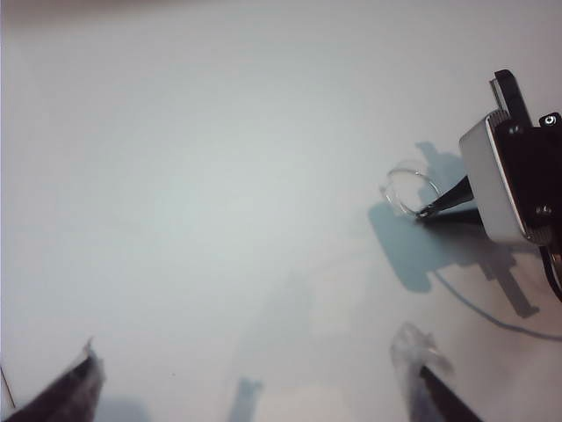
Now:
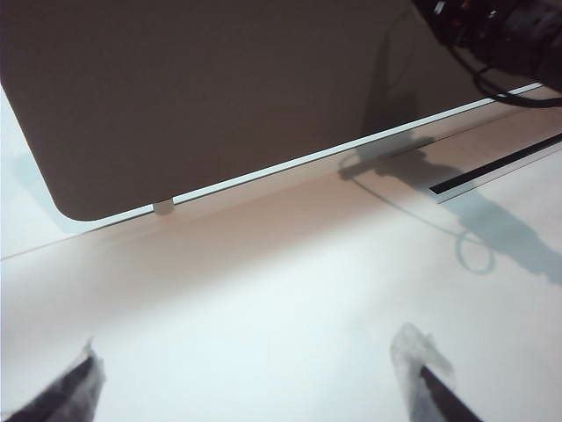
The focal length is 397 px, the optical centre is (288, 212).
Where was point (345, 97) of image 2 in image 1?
out of view
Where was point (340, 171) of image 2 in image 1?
out of view
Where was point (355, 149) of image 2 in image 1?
out of view
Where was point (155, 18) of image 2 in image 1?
out of view
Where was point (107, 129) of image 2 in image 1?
out of view
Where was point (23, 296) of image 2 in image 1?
out of view
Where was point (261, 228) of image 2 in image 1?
out of view
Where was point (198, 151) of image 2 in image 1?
out of view
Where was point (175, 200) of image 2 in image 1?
out of view
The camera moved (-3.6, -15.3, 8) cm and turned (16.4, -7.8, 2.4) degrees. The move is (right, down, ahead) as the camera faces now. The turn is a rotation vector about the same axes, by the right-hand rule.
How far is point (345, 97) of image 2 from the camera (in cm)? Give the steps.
Same point in image 1: out of view, so can't triangulate
Depth by eye ≈ 49.9 cm
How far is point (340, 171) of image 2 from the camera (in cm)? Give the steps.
Same point in image 1: out of view, so can't triangulate
Depth by eye ≈ 54.8 cm
